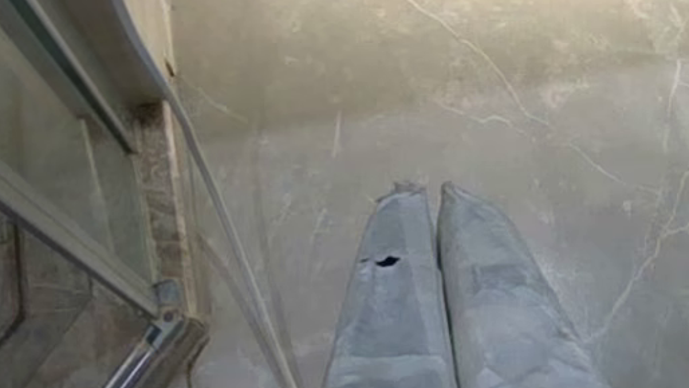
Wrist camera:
- What's the depth to the spot at <232, 258>?
- Its depth is about 60.7 centimeters.
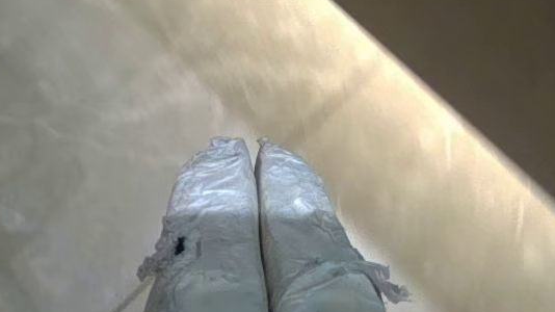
- What's the depth to the spot at <20, 261>?
- Its depth is about 58.4 centimeters.
